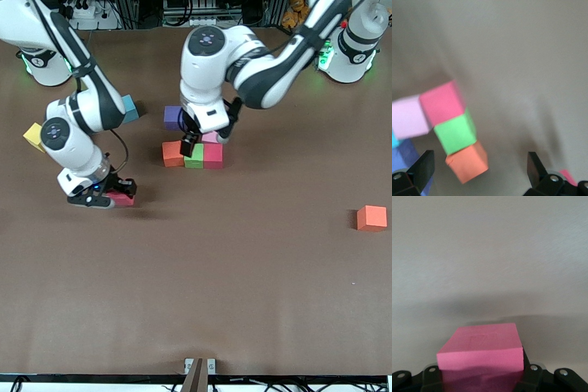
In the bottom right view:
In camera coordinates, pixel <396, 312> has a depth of 24.9 centimetres.
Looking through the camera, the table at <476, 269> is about 21.2 centimetres away.
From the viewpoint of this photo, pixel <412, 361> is 25.2 centimetres away.
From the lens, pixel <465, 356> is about 10.8 centimetres away.
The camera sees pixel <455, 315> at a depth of 22.7 centimetres.
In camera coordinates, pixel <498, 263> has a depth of 20.5 centimetres.
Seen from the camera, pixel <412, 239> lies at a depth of 22.9 centimetres.
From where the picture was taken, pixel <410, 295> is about 24.0 centimetres away.
